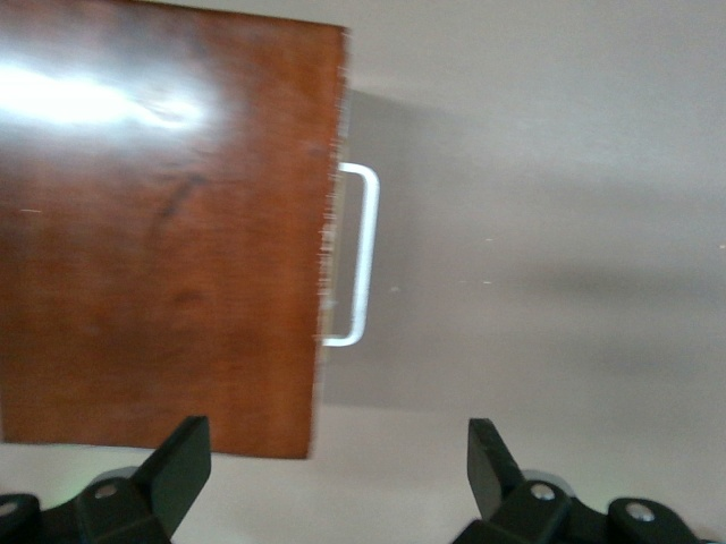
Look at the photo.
(1) How much depth separates the spot at <295, 87> from the spot at <449, 251>?
Solution: Just about 9.7 inches.
(2) Figure out whether the handle at <361, 255> or the spot at <389, 513> is nearer the camera.
Solution: The handle at <361, 255>, it seems.
(3) Which is farther from the spot the photo was taken from, the spot at <200, 150> or the spot at <469, 363>?
Solution: My answer is the spot at <469, 363>.
(4) Let me know whether the spot at <618, 120> is farther from the camera than 30 inches.
Solution: no
(5) Camera distance of the spot at <633, 43>?
Solution: I'd say 20.3 inches.
(6) I want to know how far the spot at <389, 513> is from the handle at <361, 255>.
Solution: Straight line: 15.0 inches.
